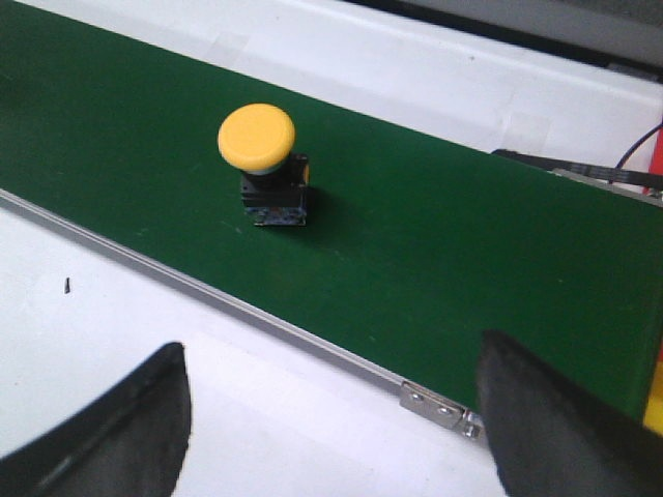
estimated depth of the yellow cap at (256, 135) = 24.2cm
the yellow cap at (256, 135) aperture needed = 3.7cm
